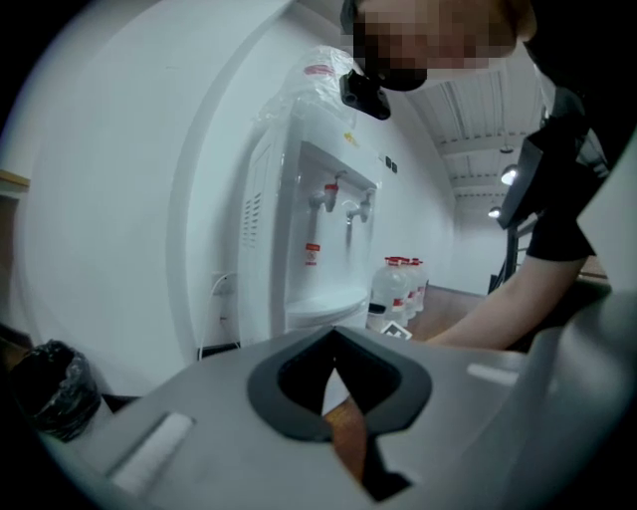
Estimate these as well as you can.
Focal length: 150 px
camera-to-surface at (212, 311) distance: 1.6 ft
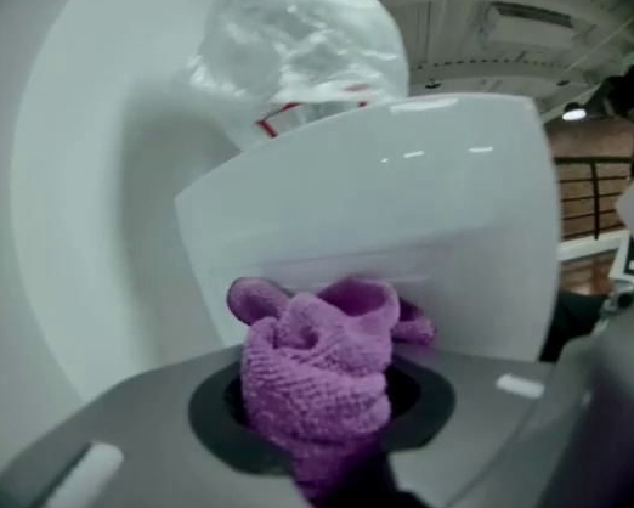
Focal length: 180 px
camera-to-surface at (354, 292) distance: 0.3 ft
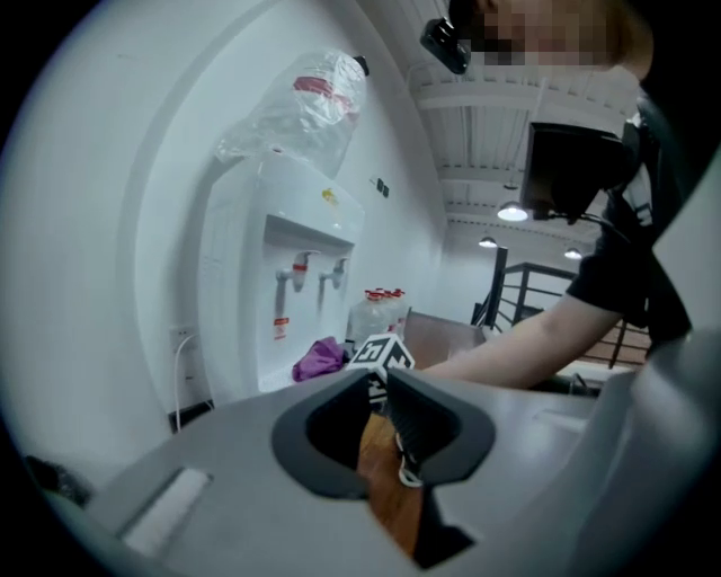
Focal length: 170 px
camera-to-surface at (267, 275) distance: 0.8 ft
